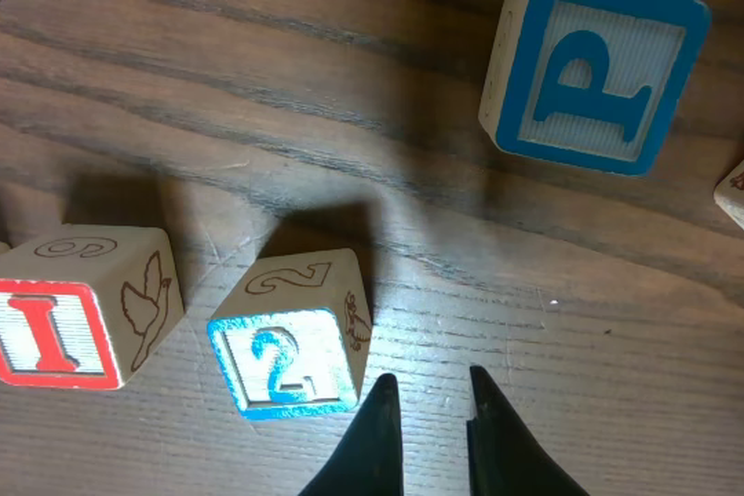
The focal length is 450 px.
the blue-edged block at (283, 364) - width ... 2.9 centimetres
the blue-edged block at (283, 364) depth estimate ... 10.1 centimetres
